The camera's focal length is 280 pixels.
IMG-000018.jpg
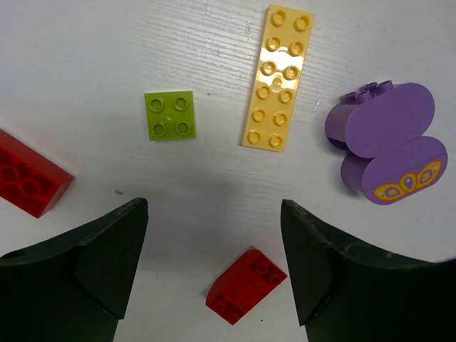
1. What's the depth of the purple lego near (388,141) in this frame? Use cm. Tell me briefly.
The depth is 18.7 centimeters.
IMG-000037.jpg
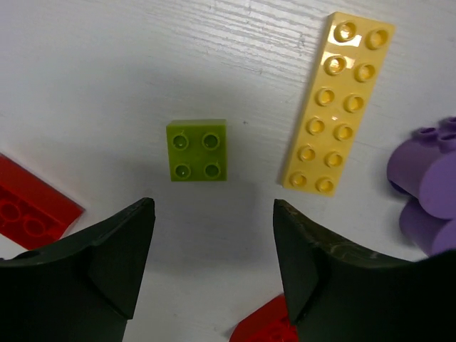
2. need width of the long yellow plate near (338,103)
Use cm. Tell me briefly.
About 3.3 centimeters.
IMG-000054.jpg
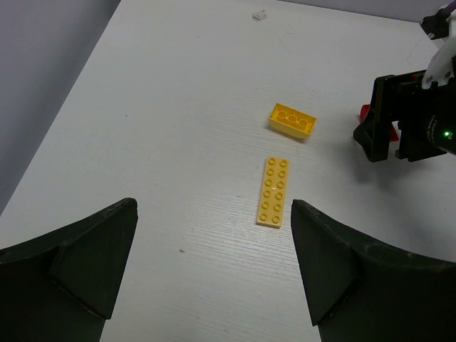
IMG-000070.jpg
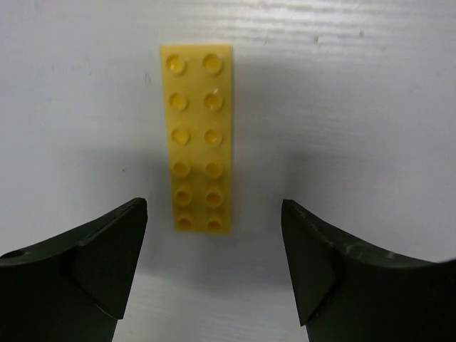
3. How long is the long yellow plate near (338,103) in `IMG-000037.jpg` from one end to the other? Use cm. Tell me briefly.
It comes to about 9.5 centimeters.
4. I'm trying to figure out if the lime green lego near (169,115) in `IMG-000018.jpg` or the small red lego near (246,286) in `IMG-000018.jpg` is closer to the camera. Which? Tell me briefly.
Pretty sure it's the lime green lego.
